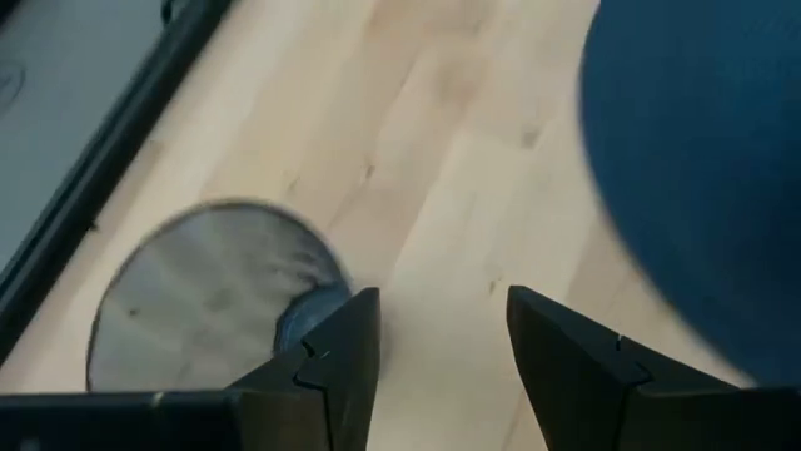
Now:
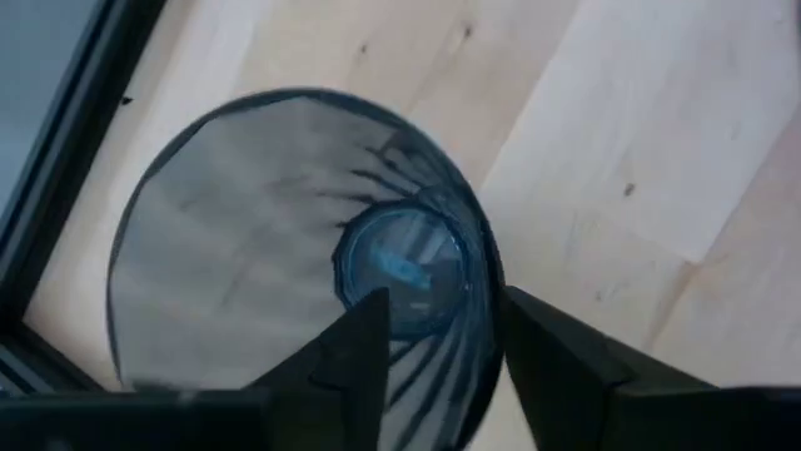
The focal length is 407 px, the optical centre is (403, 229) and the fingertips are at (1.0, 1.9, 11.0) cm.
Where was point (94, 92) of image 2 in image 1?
[66, 226]
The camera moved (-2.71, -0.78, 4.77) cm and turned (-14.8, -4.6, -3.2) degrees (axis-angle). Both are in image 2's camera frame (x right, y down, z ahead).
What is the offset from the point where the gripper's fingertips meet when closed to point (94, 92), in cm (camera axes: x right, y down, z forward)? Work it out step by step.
Same point in image 1: (66, 226)
Lens distortion: small, but the point shifts too little to triangulate reliably
Estimated depth ≈ 22.6 cm
Right of the camera ≈ -17.4 cm
Down from the camera ≈ -7.7 cm
From the fingertips = (right, down, depth) − fingertips = (-17.4, -7.7, 22.6) − (1.0, 1.9, 11.0) = (-18.4, -9.6, 11.6) cm
Would closing now pinch that exact spot? no
